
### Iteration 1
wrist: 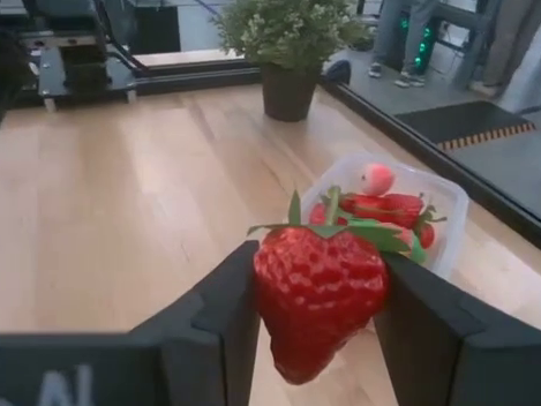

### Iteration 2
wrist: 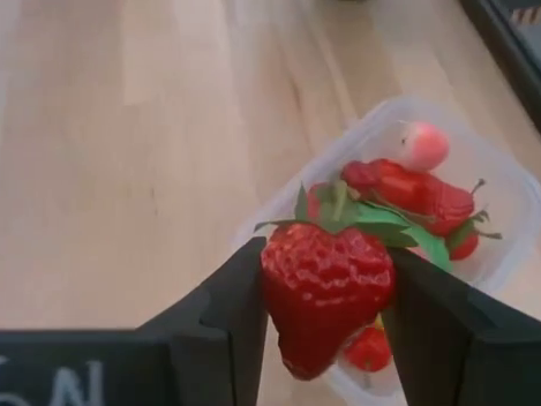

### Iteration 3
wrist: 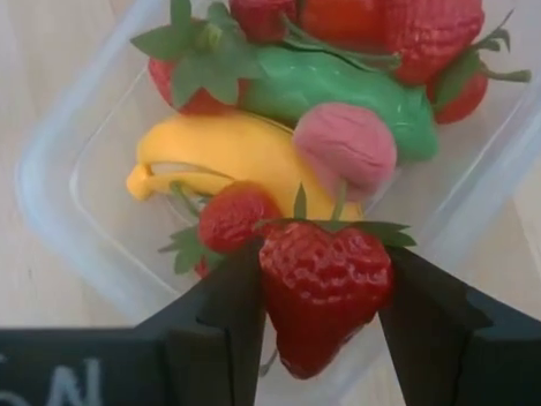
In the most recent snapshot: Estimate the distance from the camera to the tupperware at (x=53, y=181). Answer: 16.9 centimeters
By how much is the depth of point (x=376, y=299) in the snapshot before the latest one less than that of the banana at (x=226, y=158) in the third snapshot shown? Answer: 4.1 centimeters

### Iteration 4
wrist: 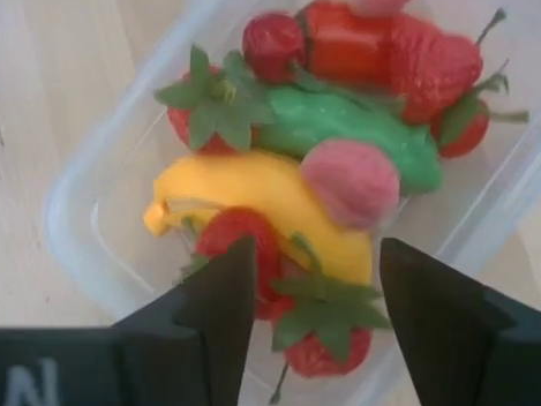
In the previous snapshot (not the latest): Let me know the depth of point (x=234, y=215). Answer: 11.5 centimeters
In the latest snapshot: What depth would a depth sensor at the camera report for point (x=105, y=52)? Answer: 18.3 centimeters
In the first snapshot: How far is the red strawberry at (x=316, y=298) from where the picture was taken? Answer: 8.3 centimeters
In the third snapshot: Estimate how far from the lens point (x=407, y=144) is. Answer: 13.3 centimeters
